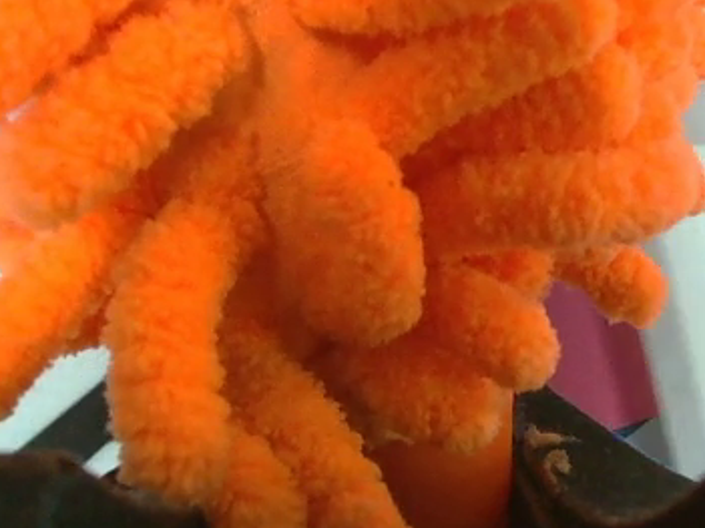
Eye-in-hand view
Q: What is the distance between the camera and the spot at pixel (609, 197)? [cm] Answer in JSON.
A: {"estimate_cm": 6.8}
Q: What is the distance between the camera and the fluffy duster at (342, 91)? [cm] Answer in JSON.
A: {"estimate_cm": 6.8}
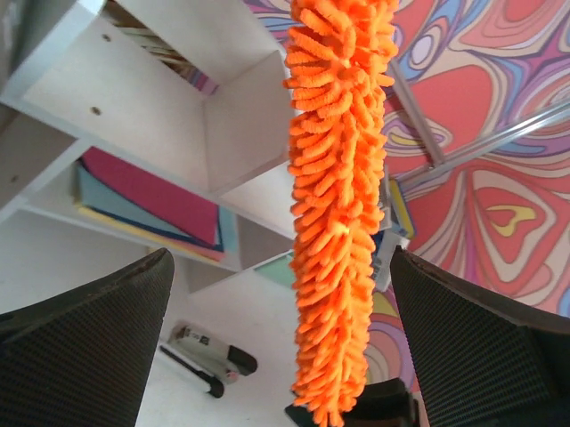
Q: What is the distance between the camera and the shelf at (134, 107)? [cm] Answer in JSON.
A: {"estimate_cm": 31.6}
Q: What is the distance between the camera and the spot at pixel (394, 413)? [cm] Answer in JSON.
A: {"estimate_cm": 37.2}
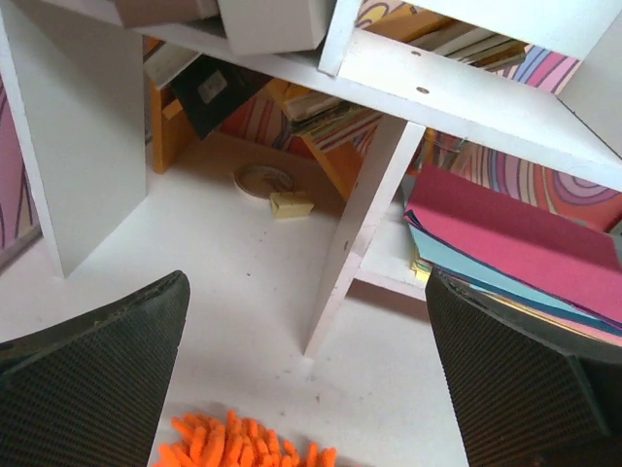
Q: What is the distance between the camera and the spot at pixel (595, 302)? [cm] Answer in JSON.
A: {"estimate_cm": 30.7}
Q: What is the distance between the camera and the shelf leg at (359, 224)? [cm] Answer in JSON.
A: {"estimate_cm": 27.2}
